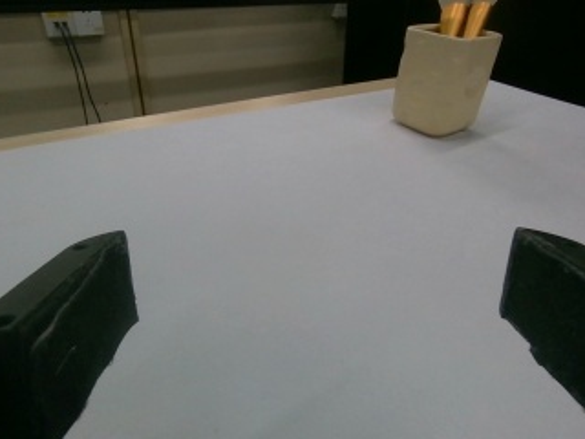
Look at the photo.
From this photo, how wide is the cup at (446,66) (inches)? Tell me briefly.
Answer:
The cup at (446,66) is approximately 3.8 inches in width.
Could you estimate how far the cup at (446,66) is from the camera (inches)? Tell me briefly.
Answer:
The distance from the camera to the cup at (446,66) is 16.3 inches.
